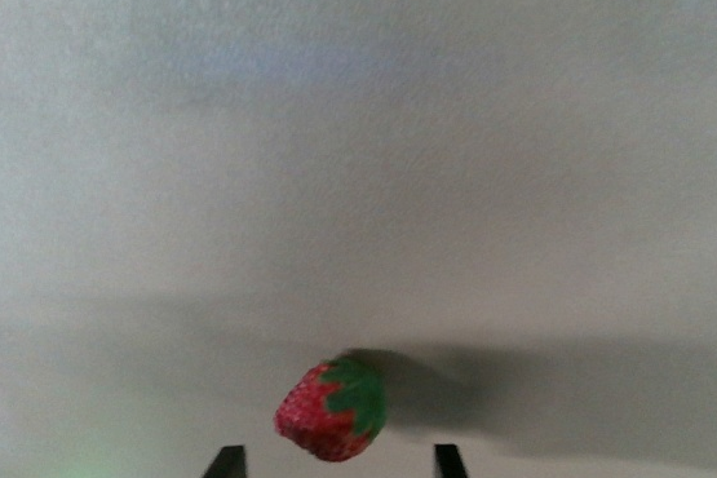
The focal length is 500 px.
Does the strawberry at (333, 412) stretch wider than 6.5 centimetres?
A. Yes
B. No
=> B
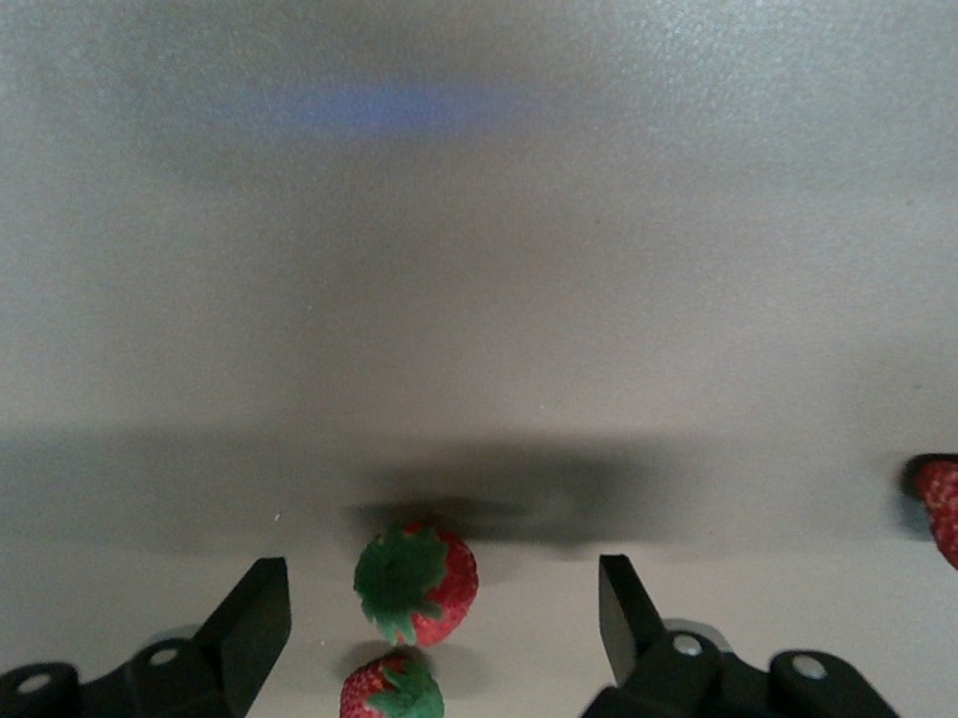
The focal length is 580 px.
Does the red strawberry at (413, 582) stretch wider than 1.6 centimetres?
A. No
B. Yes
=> B
